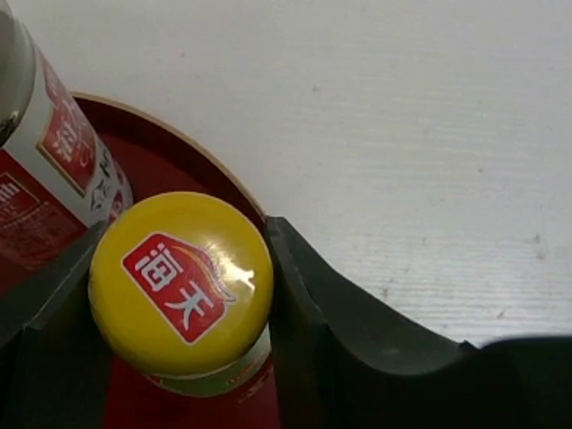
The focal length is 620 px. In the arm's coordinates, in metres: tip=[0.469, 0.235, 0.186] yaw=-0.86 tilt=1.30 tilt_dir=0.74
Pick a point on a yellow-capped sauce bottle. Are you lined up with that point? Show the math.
Yellow-capped sauce bottle: at (181, 285)
Going straight down, the gripper lands at: (192, 233)
Gap right in the image: about 0.003 m
Gap up in the image: about -0.021 m
Image right, in the arm's axes = (cos(yaw), sin(yaw)) = (cos(-0.86), sin(-0.86)) = (0.652, -0.758)
Image up, in the arm's axes = (-sin(yaw), cos(yaw)) = (0.758, 0.652)
Move = gap right * image right + gap up * image up = 0.003 * (0.652, -0.758) + (-0.021) * (0.758, 0.652) = (-0.014, -0.016) m
Target = tip + move = (0.469, 0.235) + (-0.014, -0.016) = (0.455, 0.219) m
Distance to move = sqrt((-0.014)^2 + (-0.016)^2) = 0.021 m
Lined up (within 0.02 m)? 0.021 >= 0.02, so no
